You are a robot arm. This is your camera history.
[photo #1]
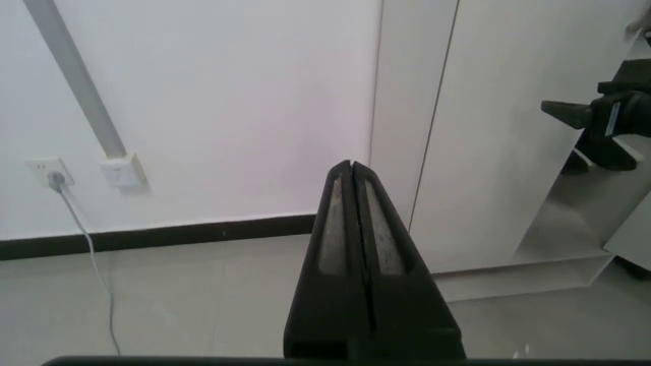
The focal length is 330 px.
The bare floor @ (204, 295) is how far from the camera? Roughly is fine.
~680 mm
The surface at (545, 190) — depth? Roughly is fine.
~487 mm
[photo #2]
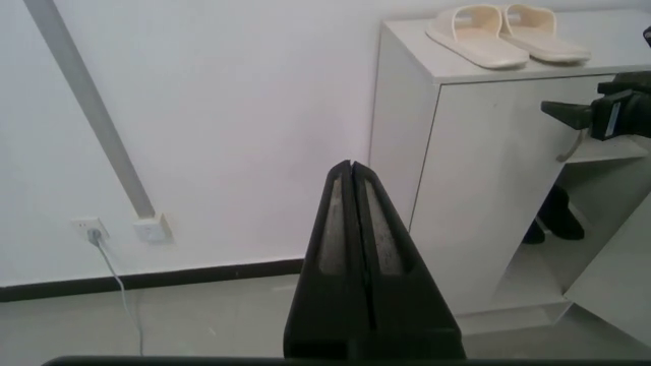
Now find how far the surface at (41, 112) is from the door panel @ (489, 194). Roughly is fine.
~716 mm
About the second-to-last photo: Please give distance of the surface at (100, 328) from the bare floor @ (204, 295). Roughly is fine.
~197 mm
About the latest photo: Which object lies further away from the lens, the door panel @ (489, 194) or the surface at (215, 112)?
the surface at (215, 112)
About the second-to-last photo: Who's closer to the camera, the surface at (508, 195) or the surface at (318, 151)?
the surface at (508, 195)
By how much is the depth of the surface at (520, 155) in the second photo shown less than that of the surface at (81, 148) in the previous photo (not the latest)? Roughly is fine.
169 mm
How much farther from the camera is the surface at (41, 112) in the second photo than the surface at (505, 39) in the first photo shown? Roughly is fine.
214 mm
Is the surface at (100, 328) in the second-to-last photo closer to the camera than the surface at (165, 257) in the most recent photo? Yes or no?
yes
